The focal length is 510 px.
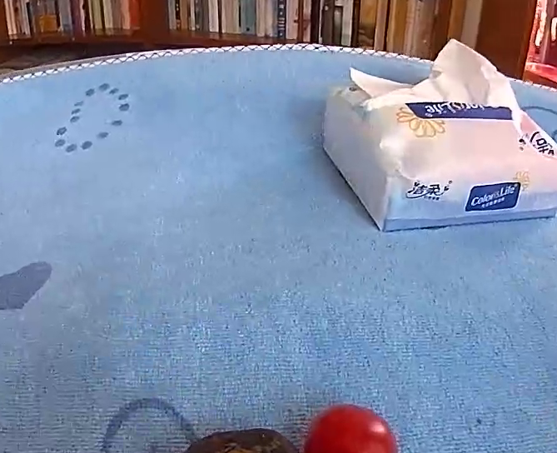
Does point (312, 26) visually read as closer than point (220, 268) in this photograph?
No

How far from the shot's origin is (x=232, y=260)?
0.230 meters

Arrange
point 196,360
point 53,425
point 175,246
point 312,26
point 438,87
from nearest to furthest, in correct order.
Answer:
point 53,425, point 196,360, point 175,246, point 438,87, point 312,26

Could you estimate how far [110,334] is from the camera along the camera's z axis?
0.626ft

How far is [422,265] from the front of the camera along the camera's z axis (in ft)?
0.767

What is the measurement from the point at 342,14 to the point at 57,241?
1125mm

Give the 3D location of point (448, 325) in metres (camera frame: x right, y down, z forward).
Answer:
(0.071, 0.039, 0.204)

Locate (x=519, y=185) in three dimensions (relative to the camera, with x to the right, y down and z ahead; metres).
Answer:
(0.131, -0.028, 0.260)

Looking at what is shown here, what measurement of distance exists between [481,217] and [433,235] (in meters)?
0.034

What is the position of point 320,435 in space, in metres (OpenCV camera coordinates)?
(0.013, 0.061, 0.142)

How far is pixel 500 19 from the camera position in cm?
116.0

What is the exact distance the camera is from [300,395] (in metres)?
0.174

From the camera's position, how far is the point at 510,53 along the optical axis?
3.911 feet

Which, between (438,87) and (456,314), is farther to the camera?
(438,87)

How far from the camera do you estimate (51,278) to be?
0.216m

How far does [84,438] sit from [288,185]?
177 millimetres

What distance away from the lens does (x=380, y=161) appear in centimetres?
24.7

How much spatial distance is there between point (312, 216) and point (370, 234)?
0.031 meters

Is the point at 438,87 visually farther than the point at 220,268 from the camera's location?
Yes

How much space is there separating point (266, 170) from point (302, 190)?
2.8cm

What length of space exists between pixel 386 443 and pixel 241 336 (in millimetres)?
74

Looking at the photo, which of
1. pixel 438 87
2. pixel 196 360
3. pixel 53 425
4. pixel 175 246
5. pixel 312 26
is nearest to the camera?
pixel 53 425

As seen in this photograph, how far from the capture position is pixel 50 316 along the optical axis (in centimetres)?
19.7
